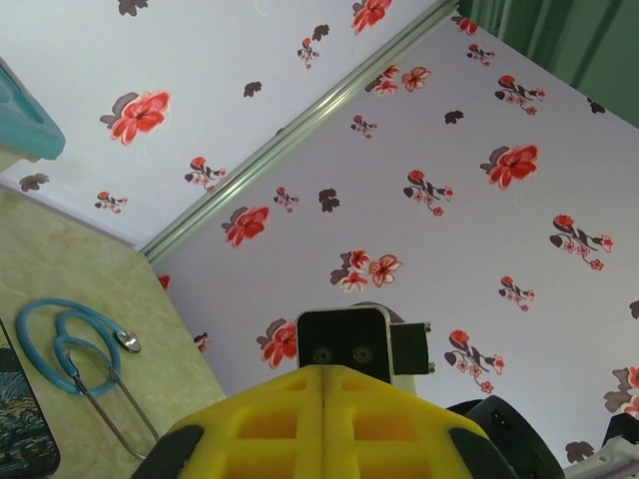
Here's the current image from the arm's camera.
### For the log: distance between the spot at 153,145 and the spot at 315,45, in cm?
37.9 centimetres

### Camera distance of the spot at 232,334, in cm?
81.6 centimetres

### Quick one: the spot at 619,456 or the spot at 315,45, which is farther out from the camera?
the spot at 315,45

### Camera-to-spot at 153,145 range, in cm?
72.1 centimetres

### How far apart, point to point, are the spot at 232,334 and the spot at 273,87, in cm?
51.9 centimetres

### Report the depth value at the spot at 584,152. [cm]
76.6 centimetres

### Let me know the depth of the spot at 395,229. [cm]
80.9 centimetres

